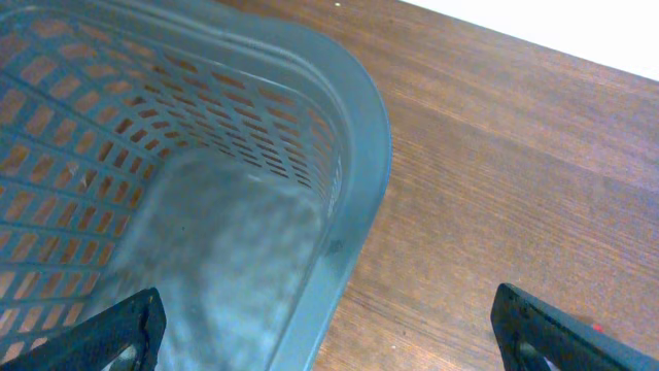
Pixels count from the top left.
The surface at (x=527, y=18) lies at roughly 436 mm from the camera.
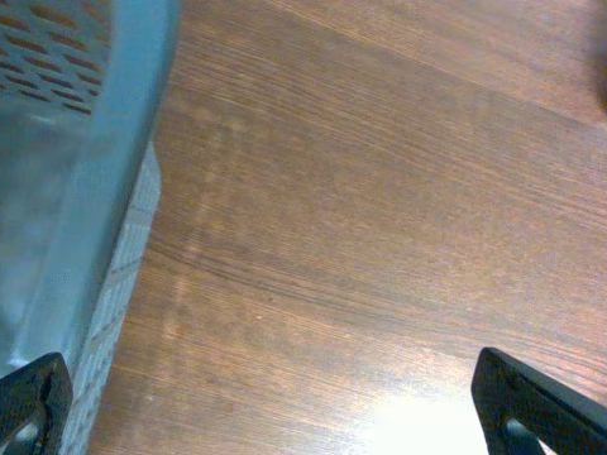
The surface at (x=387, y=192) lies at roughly 421 mm from the camera.
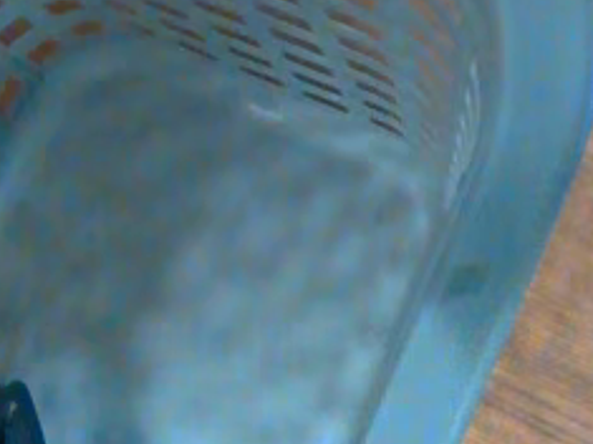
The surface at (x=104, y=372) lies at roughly 433 mm from the camera.
